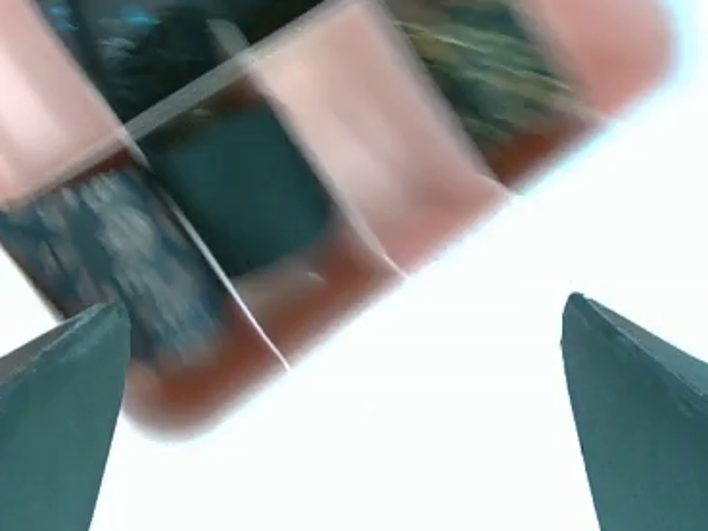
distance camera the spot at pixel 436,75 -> 31.8cm
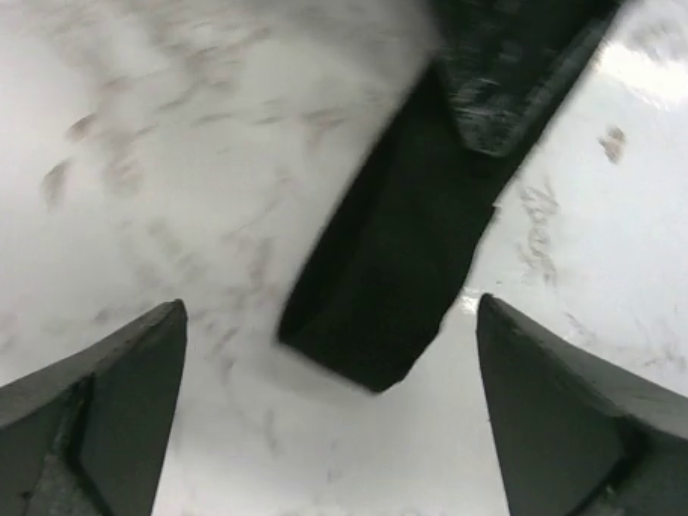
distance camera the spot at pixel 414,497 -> 21.2cm
